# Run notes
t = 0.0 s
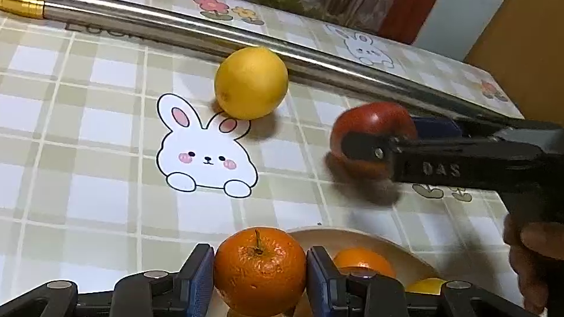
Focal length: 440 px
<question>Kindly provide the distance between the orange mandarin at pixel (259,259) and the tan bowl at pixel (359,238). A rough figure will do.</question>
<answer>My estimate is 0.14 m.</answer>
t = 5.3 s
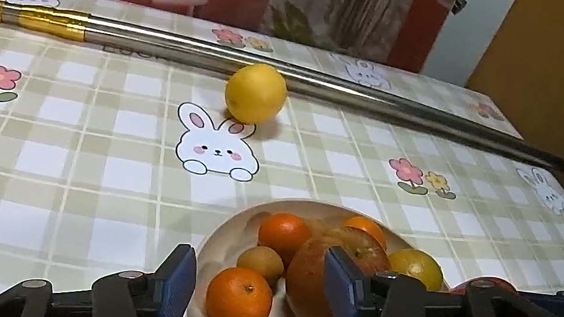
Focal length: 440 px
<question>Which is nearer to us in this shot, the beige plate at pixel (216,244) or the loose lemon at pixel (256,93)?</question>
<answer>The beige plate is closer.</answer>
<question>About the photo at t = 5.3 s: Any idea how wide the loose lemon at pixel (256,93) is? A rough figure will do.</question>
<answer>Probably around 0.06 m.</answer>
